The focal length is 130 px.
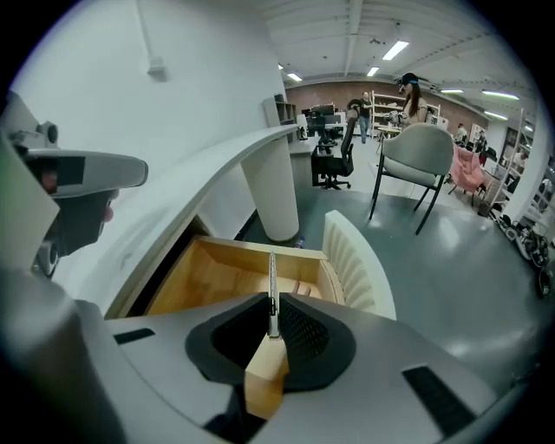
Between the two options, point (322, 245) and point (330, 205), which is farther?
point (330, 205)

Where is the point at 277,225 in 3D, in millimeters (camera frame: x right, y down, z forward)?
(16, -16, 903)

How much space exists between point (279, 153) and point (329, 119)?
3.498 m

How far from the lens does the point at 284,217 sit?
0.866 m

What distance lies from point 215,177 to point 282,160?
548 mm

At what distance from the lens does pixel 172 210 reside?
110 mm

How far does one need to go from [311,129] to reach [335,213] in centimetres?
358.1

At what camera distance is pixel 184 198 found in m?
0.123

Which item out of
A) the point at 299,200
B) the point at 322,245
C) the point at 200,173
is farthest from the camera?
the point at 299,200

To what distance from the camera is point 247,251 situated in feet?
0.736

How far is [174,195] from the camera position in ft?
0.463

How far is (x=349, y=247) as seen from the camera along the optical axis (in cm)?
11.3

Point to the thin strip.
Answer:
(272, 277)

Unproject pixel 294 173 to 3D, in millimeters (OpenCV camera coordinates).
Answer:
(232, -651, 1473)

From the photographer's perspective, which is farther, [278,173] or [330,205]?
[330,205]

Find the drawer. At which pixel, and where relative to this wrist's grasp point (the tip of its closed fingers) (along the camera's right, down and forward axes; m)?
[204, 277], offset (-0.158, 0.064, 0.172)

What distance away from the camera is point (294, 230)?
991 mm

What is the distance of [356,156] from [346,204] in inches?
97.13

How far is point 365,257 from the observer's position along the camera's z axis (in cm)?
9.7
